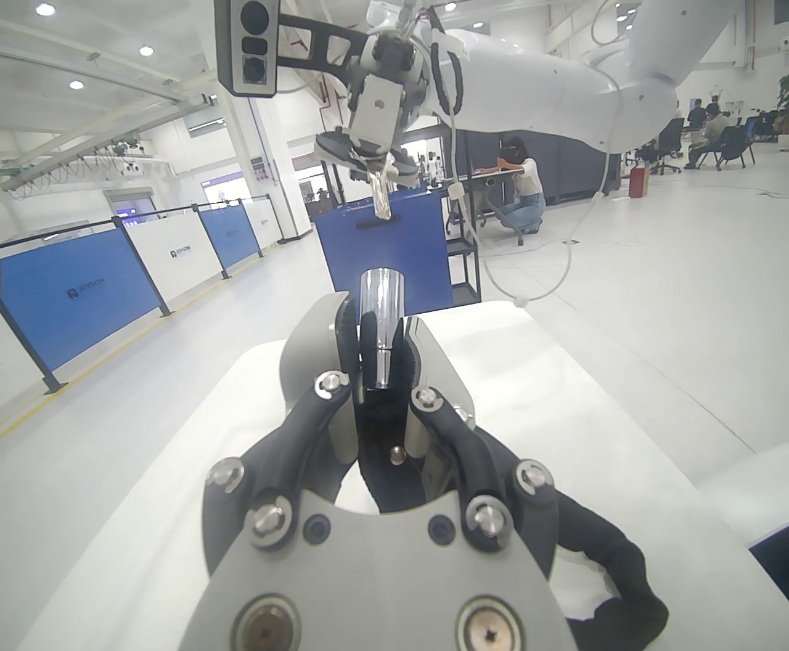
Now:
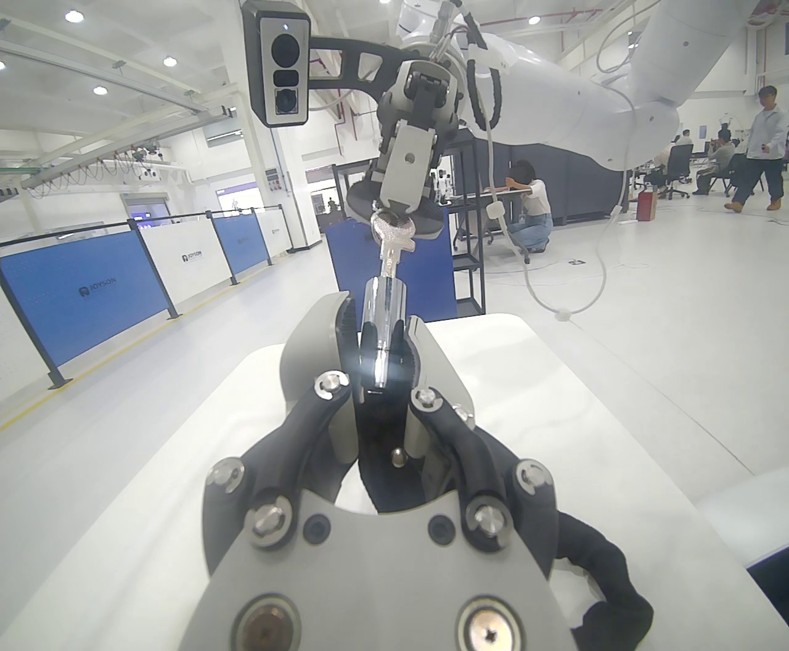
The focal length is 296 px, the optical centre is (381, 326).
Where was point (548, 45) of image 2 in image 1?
[536, 19]
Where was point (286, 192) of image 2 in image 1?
[273, 181]
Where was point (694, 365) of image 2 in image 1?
[690, 342]
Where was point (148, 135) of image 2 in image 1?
[128, 129]
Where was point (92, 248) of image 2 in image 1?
[77, 248]
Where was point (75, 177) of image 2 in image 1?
[56, 176]
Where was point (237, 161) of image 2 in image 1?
[221, 151]
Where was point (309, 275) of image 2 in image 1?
[301, 265]
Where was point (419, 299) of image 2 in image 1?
[415, 287]
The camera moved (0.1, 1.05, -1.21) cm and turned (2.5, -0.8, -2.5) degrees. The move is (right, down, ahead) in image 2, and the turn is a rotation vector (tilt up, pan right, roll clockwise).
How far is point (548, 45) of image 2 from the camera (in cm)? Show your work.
In image 1: (536, 19)
Lens distortion: too large to triangulate
Estimated depth ~ 481.5 cm
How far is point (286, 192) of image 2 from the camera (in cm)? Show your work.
In image 1: (273, 181)
Lens distortion: small
With the camera's turn undone = (273, 181) rotated by (-2.5, 0.8, 2.5) degrees = (286, 193)
Parallax in y = 193 - 192 = 1 px, too small to triangulate
Estimated depth ~ 534.4 cm
